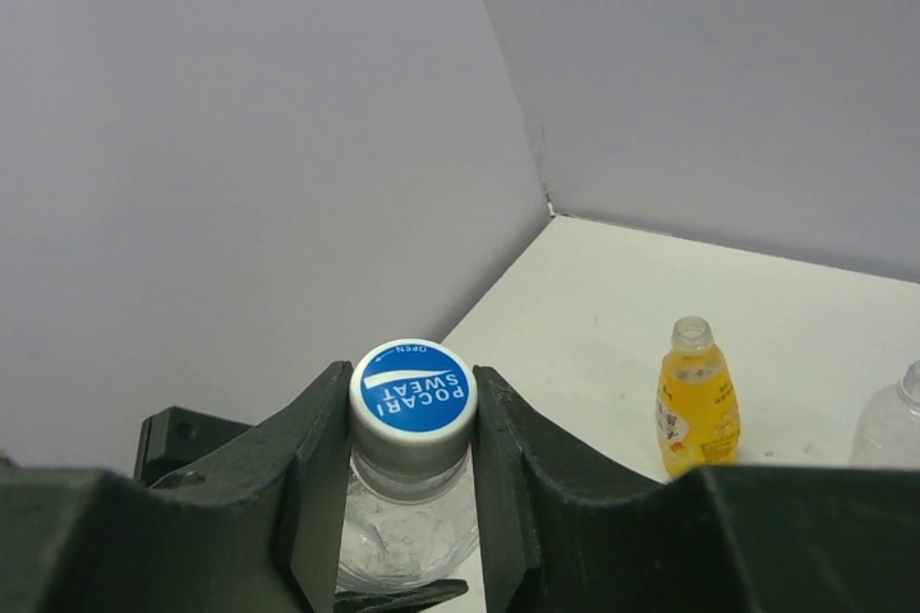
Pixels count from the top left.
> Which is closest to the camera between the bottle @ (695, 395) and the bluish label?
(A) the bluish label
(B) the bottle
(A)
> Does a 6 centimetres opening suffice to grasp the bluish label across its width?
(A) No
(B) Yes
(B)
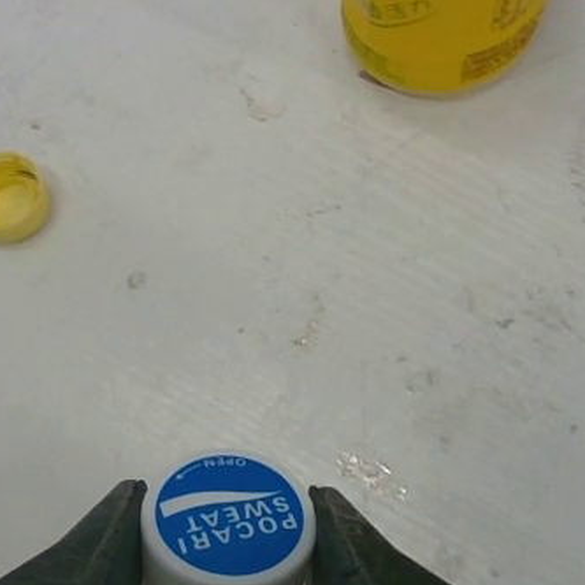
> Which is closest to the camera between the yellow-orange bottle and the small yellow cap?
(A) the yellow-orange bottle
(B) the small yellow cap
(A)
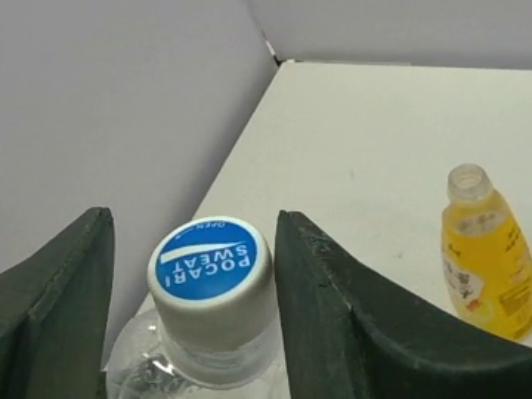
> Which is closest to the camera between the yellow-orange bottle and the bluish label?
(A) the yellow-orange bottle
(B) the bluish label
(B)
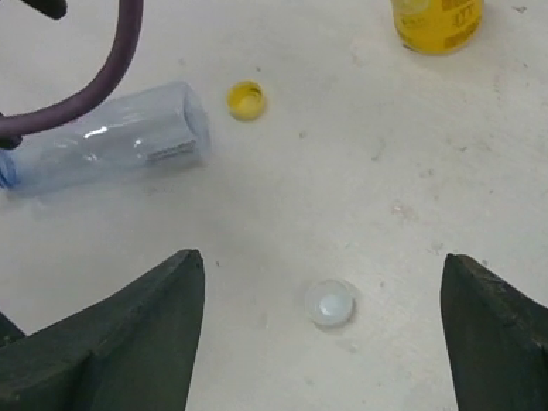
> Which is closest to the camera between the white cap @ (331, 295) and the small yellow cap @ (247, 102)?
(A) the white cap
(B) the small yellow cap
(A)
